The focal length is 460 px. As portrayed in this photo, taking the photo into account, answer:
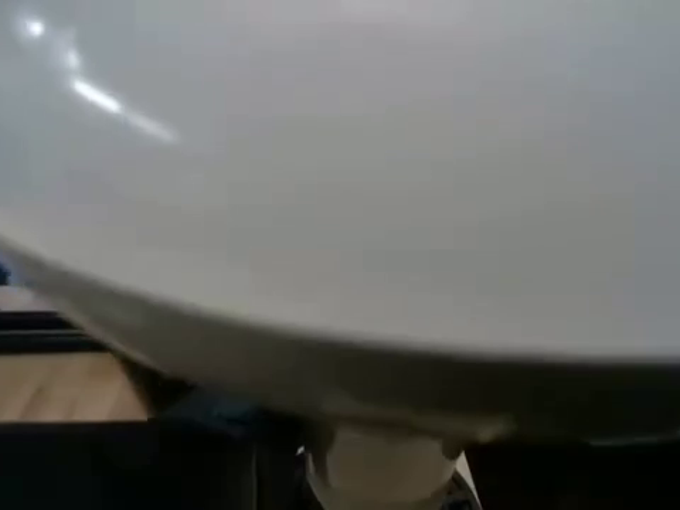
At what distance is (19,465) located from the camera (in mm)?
35

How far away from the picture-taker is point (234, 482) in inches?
2.48

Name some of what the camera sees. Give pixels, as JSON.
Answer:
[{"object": "globe", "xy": [346, 184]}]

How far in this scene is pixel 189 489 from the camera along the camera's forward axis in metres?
0.05

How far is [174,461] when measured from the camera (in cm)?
4.6

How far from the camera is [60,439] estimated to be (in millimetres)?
37

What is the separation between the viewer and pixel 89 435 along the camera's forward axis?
3.5cm

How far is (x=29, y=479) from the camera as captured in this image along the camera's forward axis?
36 mm

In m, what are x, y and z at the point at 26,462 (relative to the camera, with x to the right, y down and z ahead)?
(-0.025, 0.017, 0.035)

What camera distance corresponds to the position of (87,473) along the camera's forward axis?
3.5 centimetres
